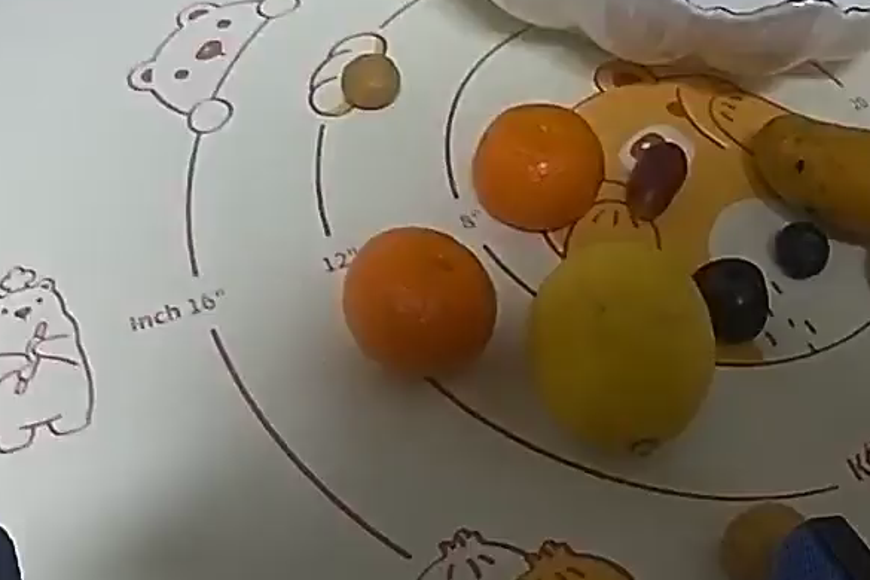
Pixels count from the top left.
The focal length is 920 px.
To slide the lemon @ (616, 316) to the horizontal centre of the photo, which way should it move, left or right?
left
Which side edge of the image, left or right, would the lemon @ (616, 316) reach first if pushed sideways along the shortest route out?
right
